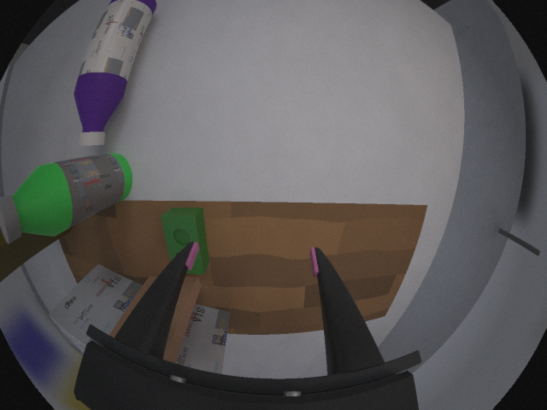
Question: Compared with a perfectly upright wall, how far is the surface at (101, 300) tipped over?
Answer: About 0°

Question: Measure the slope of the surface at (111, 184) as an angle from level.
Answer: About 90°

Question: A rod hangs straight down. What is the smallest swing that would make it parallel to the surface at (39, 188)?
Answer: About 28°

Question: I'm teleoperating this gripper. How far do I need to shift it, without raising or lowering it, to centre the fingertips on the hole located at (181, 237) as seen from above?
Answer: About 8 cm

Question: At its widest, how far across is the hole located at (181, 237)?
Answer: About 2 cm

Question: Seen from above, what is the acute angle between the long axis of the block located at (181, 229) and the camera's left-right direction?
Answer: About 89°

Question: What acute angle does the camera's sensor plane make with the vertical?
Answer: About 73°

